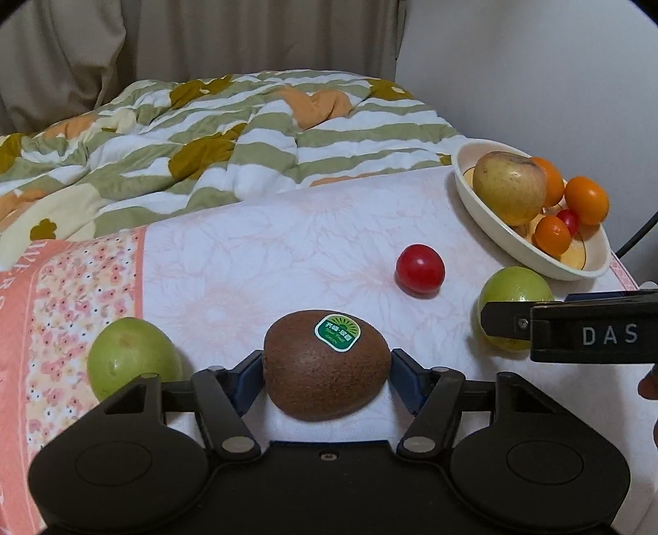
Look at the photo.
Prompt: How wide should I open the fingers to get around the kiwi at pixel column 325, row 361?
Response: 5.7 centimeters

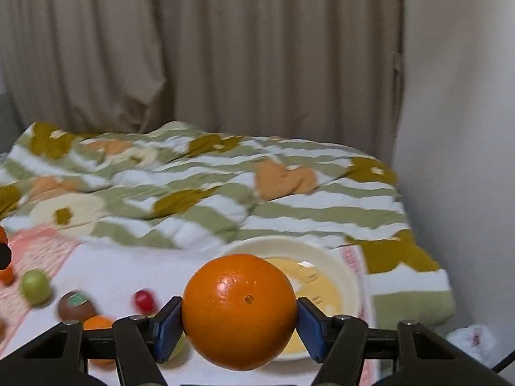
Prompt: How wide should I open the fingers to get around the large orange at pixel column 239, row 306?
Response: 5.0 centimeters

